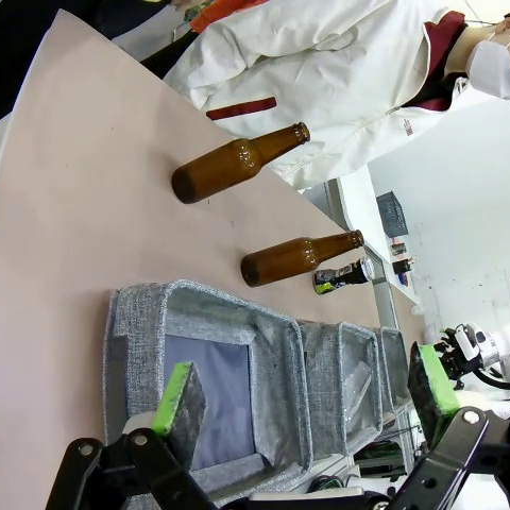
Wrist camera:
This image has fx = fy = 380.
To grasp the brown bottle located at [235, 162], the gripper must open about 5 cm.
